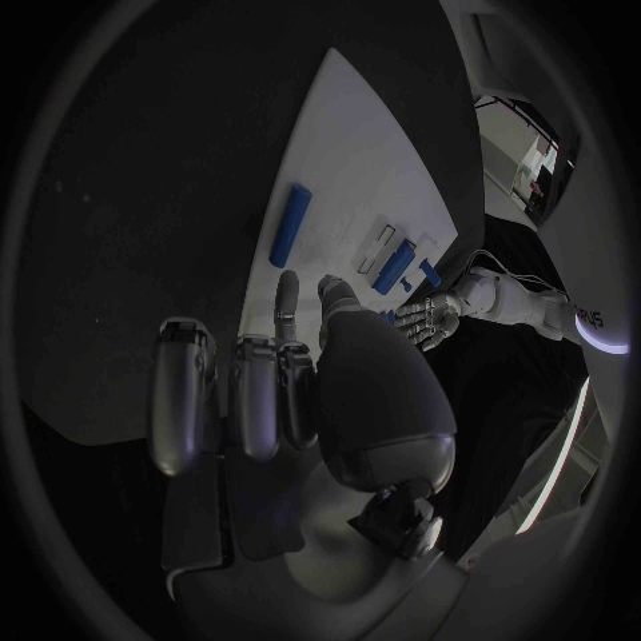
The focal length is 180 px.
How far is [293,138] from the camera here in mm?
84

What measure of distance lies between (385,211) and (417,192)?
4.8cm

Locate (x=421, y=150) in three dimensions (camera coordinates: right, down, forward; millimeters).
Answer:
(98, -126, 121)

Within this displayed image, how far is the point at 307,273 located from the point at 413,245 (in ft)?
0.436

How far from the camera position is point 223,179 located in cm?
8.5

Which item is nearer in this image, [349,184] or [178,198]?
[178,198]

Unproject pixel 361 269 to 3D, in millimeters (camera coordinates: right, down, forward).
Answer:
(51, -45, 193)

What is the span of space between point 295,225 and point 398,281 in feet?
0.745

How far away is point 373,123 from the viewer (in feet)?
0.305

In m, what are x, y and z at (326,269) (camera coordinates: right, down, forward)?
(0.012, -0.041, 0.180)

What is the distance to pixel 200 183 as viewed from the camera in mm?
80

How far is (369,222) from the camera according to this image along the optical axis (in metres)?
0.160

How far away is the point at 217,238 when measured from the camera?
107 millimetres

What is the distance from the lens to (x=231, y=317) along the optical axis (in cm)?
16.3

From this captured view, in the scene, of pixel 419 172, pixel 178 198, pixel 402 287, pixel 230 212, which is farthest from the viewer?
pixel 402 287

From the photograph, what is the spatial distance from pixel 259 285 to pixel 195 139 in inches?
4.04

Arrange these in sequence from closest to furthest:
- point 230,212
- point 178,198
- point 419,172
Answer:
point 178,198
point 230,212
point 419,172

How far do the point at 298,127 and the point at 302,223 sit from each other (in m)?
0.057

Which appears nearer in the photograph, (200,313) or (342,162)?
(342,162)

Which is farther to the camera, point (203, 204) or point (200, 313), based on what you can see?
point (200, 313)

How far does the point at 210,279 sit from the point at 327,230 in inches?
3.96

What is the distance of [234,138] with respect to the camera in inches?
2.85

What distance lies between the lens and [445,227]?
0.796ft
